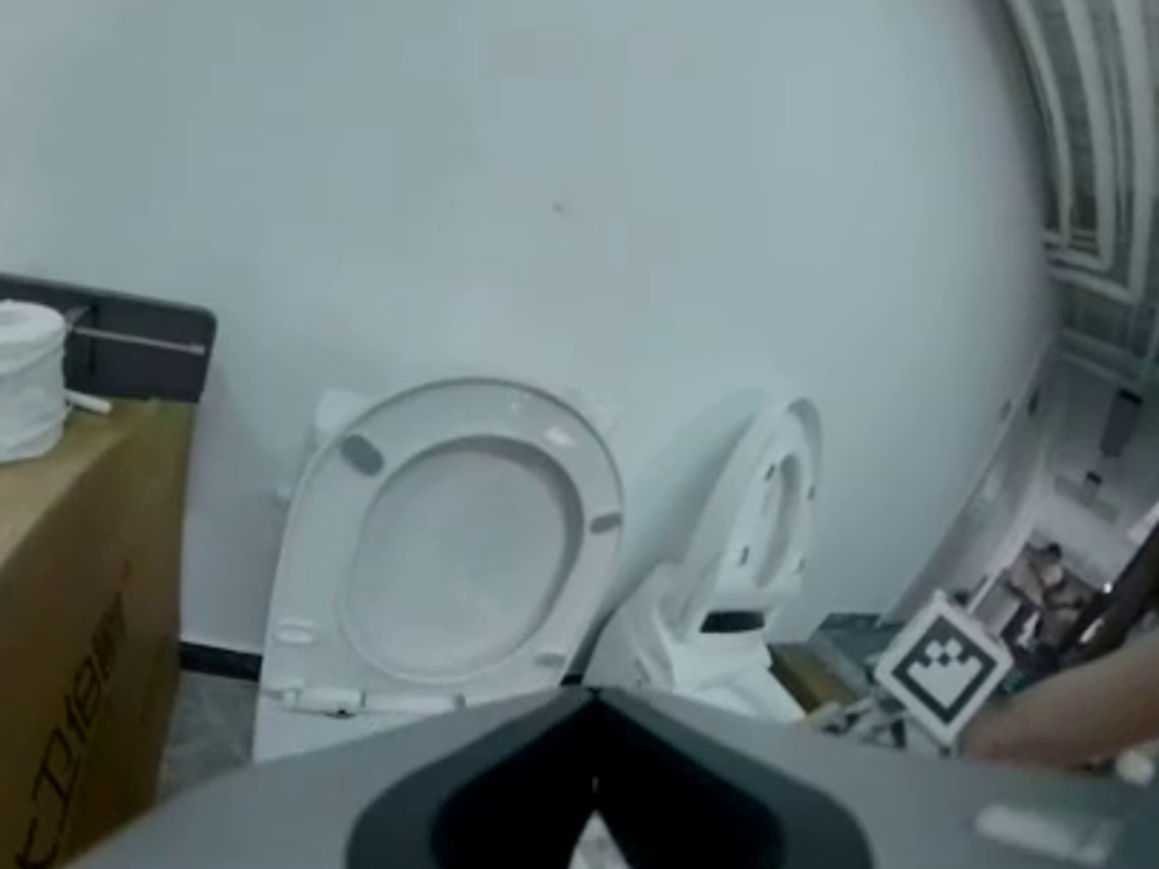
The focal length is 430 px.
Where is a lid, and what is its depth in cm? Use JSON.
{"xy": [749, 542], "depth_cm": 82.2}
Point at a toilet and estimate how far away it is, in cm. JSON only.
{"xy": [455, 519], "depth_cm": 42.8}
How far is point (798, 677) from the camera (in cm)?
155.6
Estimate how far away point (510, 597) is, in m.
0.493
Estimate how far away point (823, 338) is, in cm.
96.5
